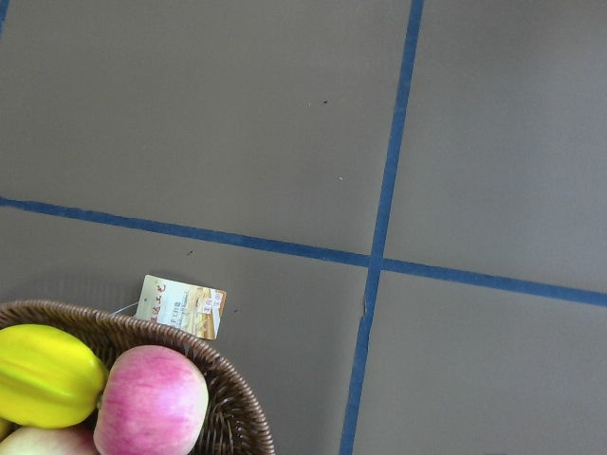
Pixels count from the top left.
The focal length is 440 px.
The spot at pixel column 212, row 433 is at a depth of 35 cm.
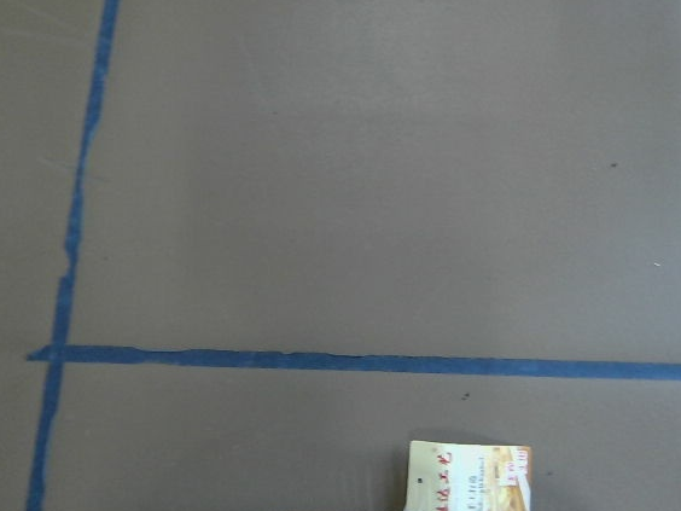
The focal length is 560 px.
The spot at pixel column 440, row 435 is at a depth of 33 cm.
